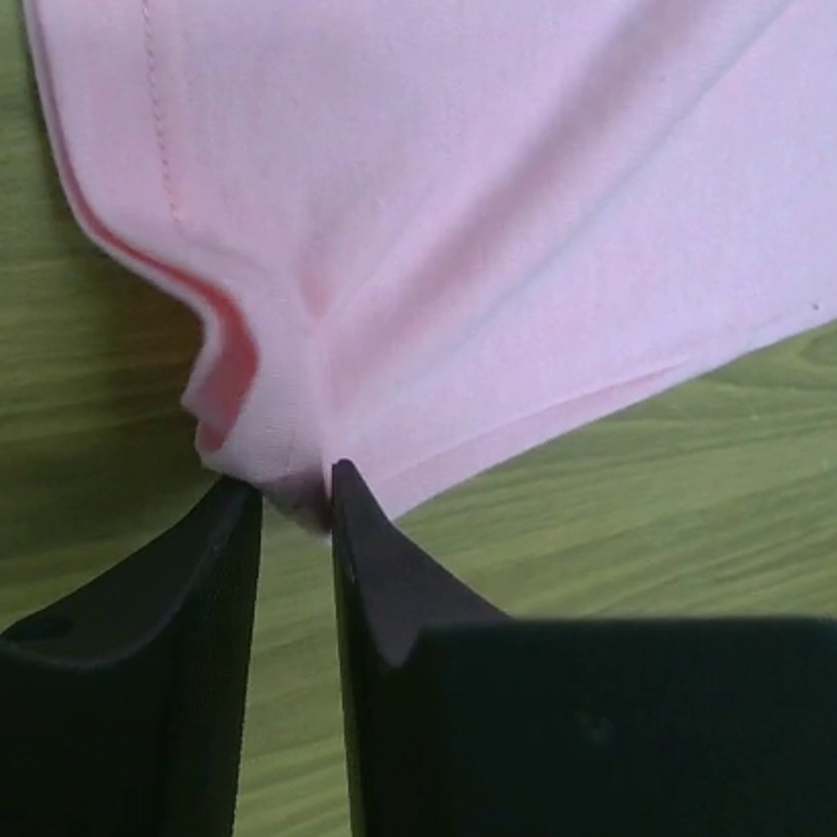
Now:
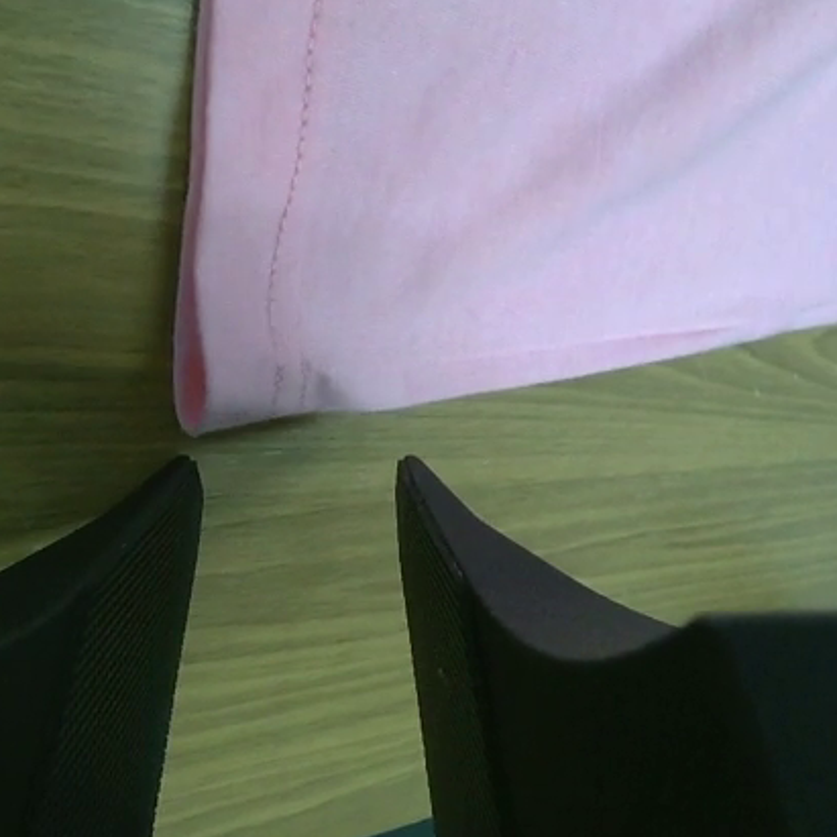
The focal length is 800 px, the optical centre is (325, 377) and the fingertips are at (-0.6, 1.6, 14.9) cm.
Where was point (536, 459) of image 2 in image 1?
[528, 536]
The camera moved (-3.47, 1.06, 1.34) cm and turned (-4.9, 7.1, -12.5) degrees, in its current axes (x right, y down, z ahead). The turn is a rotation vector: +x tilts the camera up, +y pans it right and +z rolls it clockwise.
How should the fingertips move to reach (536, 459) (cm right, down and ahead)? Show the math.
Same point in image 1: (528, 536)
Lens distortion: small
Corrected for the turn = (528, 536) rotated by (4.9, -7.1, 12.5) degrees = (393, 492)
Shift in x = 393 - 536 = -143 px
Pixels from centre = 393 - 325 = 68 px
Depth = (focal length * move right - pixels from centre * move ahead) / shift = (800 * (-3.47) - 68 * 1.34) / (-143) = (-2776 - 91.12) / (-143) = -2867.12 / (-143) = 20.0 cm
Right of the camera = (x - centre x) * depth / focal length = (536 - 325) * 20.0 / 800 = 5.3 cm
Down from the camera = (y - centre y) * depth / focal length = (459 - 377) * 20.0 / 800 = 2.0 cm
From the fingertips = (right, down, depth) - fingertips = (5.3, 2.0, 20.0) - (-0.6, 1.6, 14.9) = (5.9, 0.4, 5.1) cm
Between the fingers? no
